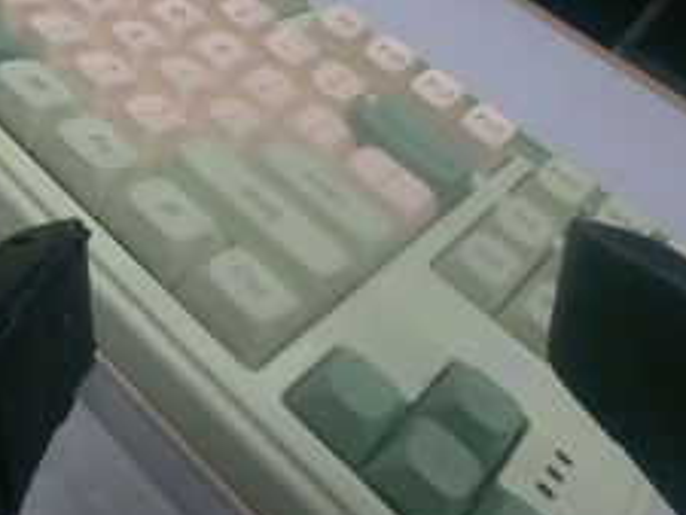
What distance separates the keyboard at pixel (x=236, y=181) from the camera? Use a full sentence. The distance between the lens and the keyboard at pixel (x=236, y=181) is 149 mm.
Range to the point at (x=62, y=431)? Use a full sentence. The depth of the point at (x=62, y=431) is 125 mm.
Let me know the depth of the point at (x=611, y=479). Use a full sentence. The range from the camera to the point at (x=611, y=479) is 143 mm.
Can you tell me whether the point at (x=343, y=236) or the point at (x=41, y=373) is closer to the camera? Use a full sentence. Measured from the camera, the closer of the point at (x=343, y=236) and the point at (x=41, y=373) is the point at (x=41, y=373).
